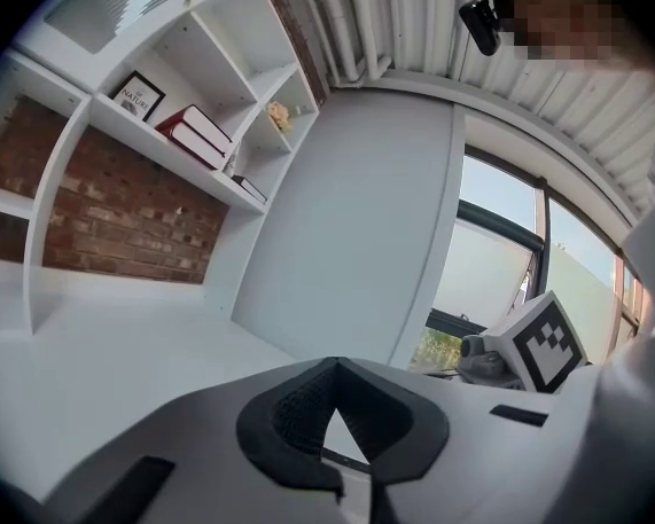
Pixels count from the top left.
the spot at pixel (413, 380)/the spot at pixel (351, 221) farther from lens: spot at pixel (351, 221)
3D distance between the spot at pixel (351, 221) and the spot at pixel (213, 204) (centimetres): 74
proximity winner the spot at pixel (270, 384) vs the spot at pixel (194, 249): spot at pixel (270, 384)
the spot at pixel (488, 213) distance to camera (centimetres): 101
